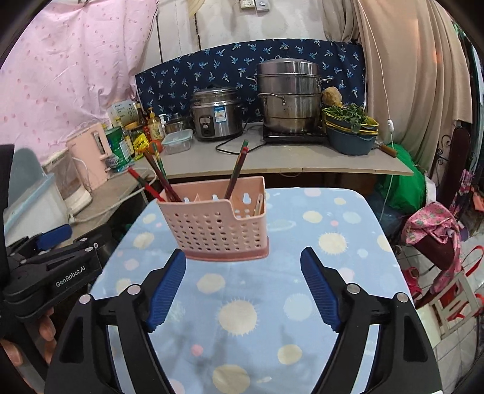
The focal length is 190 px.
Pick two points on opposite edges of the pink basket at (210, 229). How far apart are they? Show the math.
True span ≈ 15.7 cm
Edge pixels: (210, 180), (217, 261)
Span in pixels = sqrt((217 - 210)^2 + (261 - 180)^2) = 81 px
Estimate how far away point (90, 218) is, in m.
0.41
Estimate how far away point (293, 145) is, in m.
0.74
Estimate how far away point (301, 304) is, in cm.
26.0
